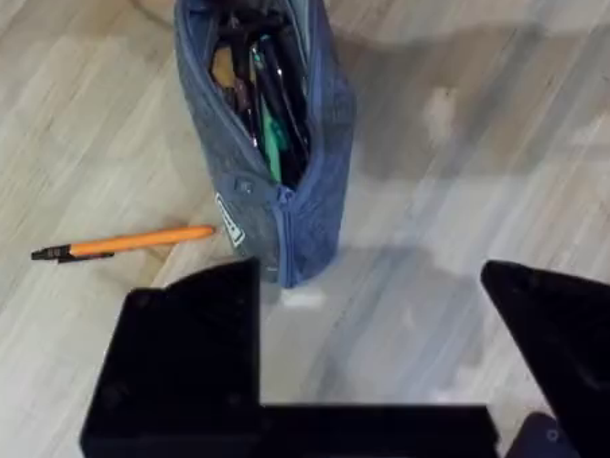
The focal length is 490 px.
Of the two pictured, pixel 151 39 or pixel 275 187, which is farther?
pixel 151 39

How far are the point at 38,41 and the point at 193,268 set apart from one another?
23.8cm

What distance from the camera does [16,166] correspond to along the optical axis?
1.266 ft

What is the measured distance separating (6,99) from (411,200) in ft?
1.130

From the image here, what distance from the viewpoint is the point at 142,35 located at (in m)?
0.402

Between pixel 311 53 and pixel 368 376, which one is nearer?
pixel 311 53

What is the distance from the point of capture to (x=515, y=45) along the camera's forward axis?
15.98 inches

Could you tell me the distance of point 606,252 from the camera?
1.267ft

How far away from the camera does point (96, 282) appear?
1.229 feet

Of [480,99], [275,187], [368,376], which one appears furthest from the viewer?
[480,99]

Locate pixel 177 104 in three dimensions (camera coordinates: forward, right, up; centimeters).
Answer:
(39.5, -10.5, 10.2)

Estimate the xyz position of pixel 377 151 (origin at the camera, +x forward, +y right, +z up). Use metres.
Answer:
(0.393, 0.056, 0.061)

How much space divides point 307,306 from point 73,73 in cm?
27.4

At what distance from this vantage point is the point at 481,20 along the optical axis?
408mm

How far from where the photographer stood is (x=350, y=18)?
407 millimetres

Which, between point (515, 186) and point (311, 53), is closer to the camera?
point (311, 53)

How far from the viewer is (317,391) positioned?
0.368m

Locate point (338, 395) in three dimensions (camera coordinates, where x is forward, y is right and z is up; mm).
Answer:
(368, 25, -124)

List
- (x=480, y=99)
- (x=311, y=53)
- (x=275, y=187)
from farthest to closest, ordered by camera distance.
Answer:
(x=480, y=99) > (x=311, y=53) > (x=275, y=187)

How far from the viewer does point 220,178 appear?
0.304 meters

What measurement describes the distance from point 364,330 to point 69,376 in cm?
23.0

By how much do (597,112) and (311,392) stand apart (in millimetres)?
306

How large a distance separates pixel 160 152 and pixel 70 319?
0.150 m
